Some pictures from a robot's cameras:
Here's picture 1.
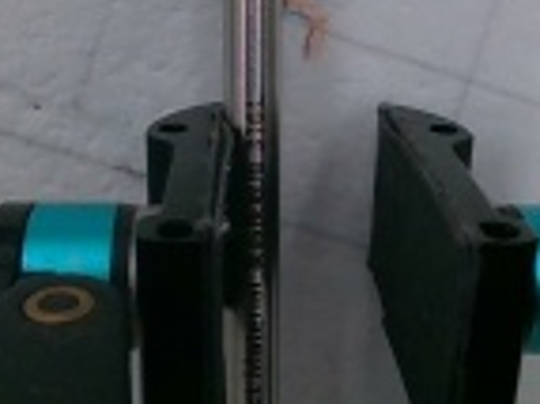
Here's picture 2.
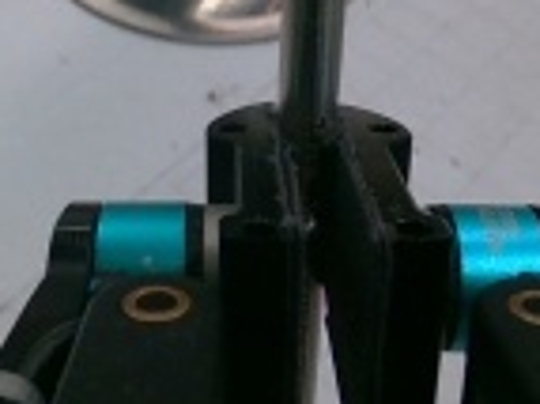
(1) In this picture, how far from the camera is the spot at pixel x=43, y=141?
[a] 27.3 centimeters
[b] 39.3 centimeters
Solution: a
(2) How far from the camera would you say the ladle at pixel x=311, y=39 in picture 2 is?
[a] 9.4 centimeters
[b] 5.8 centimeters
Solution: a
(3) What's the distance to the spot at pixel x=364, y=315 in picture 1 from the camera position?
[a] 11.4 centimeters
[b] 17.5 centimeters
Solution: a
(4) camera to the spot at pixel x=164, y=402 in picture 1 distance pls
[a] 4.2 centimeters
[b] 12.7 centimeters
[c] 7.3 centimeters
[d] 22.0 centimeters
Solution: c
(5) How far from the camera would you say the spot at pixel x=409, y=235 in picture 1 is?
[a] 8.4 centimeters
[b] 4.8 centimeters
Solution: a
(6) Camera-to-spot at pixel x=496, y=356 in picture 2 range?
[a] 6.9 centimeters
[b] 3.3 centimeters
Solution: a
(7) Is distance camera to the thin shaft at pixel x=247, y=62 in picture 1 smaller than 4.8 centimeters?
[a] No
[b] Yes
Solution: a
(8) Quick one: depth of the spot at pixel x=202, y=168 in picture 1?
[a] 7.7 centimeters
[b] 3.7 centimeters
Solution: a
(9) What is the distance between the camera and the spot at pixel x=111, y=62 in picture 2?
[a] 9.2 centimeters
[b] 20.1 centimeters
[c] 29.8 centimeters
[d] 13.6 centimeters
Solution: c
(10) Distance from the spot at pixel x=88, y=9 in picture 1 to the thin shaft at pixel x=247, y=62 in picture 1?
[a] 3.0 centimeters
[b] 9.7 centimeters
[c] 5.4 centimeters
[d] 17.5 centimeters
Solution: a
